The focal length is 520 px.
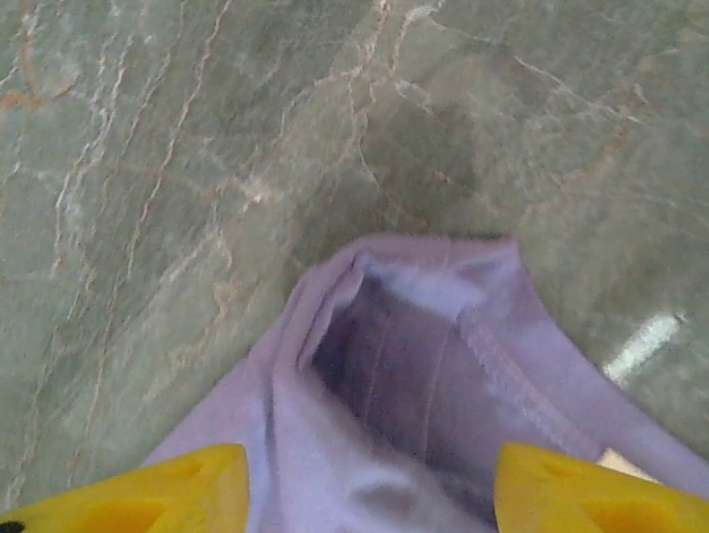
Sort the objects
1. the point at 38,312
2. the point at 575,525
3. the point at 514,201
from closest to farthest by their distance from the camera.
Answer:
the point at 575,525
the point at 514,201
the point at 38,312

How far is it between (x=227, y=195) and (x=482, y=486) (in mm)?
104

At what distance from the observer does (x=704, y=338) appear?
0.128m

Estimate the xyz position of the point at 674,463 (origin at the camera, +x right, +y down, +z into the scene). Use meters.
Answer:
(0.086, 0.053, 0.134)

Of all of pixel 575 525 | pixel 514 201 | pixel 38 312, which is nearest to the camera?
pixel 575 525

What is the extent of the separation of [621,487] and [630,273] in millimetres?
70

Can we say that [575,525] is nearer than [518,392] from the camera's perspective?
Yes

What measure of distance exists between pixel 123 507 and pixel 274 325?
0.234ft

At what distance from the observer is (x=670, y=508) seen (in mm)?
66

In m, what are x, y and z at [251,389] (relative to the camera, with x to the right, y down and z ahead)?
(-0.028, 0.033, 0.139)

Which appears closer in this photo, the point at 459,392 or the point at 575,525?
the point at 575,525

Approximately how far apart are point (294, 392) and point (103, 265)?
2.51 inches

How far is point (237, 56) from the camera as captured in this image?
12.7cm

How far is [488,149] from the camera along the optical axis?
0.409 ft

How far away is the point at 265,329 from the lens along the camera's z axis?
14.0 centimetres

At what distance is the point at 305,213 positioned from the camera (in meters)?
0.133

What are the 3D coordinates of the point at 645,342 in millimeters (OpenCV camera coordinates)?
(75, 20, 130)

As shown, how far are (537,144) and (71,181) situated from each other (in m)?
0.120

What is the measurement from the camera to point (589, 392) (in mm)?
133

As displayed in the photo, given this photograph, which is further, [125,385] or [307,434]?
[125,385]

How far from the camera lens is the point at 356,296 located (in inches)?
5.22

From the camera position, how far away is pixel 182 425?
0.149m

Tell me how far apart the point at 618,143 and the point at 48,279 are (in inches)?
6.04
